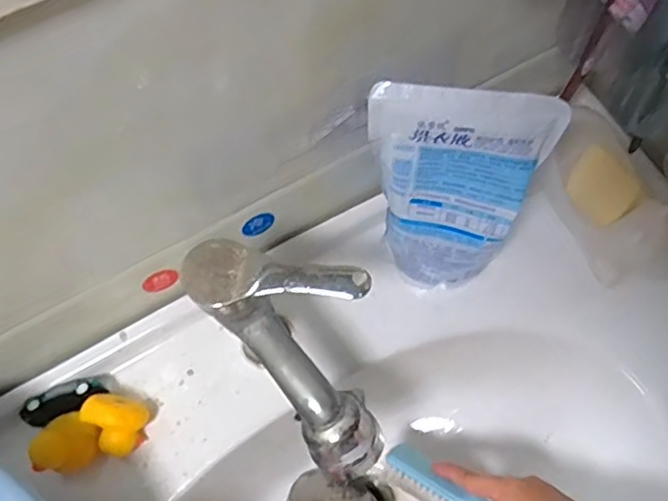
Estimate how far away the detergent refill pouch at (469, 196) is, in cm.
48.2
